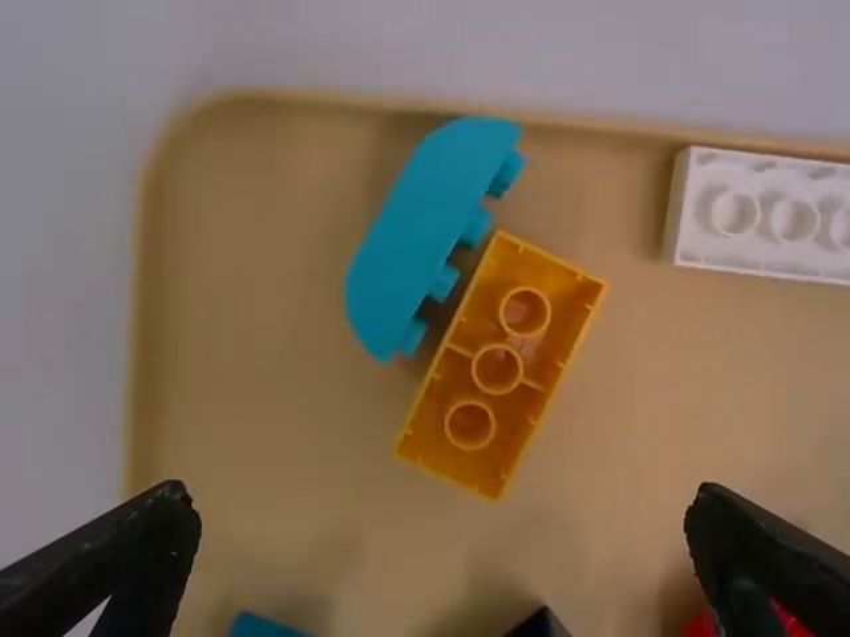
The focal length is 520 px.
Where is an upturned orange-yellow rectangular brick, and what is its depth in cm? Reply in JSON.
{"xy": [498, 370], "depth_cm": 13.8}
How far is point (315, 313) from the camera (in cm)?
15.7
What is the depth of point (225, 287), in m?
0.157
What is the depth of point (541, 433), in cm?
15.9
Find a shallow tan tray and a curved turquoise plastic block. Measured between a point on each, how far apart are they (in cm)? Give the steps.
Shallow tan tray: pixel (267, 345), depth ≈ 15.8 cm
Curved turquoise plastic block: pixel (419, 239), depth ≈ 12.4 cm
Difference across the image ≈ 5.4 cm
Depth difference = 15.8 - 12.4 = 3.4 cm
Distance = √(difference across the image² + depth difference²) = √(5.4² + 3.4²) = 6.4 cm
